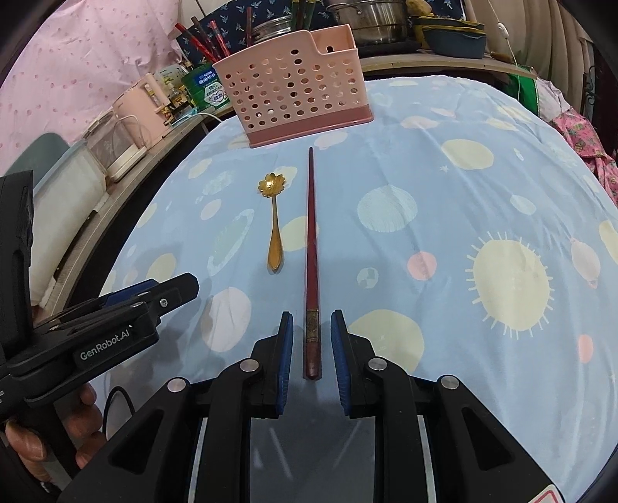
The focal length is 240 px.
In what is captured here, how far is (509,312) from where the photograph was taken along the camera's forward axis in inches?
3.85

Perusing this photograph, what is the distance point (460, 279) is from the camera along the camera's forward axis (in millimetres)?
121

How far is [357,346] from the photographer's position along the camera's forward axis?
9.0cm

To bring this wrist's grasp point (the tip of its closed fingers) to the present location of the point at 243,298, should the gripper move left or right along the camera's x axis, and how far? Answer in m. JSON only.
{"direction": "left", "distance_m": 0.049}

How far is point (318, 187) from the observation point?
8.28 inches

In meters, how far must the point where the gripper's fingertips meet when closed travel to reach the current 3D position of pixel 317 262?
0.048

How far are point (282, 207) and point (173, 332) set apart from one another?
0.143 m

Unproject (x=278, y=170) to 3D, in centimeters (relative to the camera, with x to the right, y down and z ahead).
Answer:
(-3.6, -10.0, 25.3)

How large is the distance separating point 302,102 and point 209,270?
0.234m

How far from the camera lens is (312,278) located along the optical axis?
0.151m

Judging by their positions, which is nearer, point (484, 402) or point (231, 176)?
point (484, 402)

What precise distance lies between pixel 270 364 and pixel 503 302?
127mm

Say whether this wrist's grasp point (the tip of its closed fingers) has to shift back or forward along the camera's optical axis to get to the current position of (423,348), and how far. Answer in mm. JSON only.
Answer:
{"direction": "back", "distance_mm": 21}

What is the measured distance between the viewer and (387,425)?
0.166 feet

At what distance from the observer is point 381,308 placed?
0.423ft

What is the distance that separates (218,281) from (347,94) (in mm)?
266

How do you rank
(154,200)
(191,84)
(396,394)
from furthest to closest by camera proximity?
(191,84) → (154,200) → (396,394)

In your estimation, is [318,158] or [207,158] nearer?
[318,158]

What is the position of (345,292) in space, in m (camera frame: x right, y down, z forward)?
(0.021, 0.019, 0.142)

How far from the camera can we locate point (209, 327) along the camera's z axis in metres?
0.157

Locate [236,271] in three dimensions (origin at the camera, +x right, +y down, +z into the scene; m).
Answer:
(-0.058, 0.008, 0.181)

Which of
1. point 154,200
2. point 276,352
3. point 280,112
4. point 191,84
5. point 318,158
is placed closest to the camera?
point 276,352

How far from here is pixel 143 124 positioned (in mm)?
546

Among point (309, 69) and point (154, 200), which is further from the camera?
point (154, 200)

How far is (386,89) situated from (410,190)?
0.324 m

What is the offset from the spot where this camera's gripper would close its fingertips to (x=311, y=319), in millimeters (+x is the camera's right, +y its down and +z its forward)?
(-1, -3, 5)

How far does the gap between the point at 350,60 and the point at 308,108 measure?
88 mm
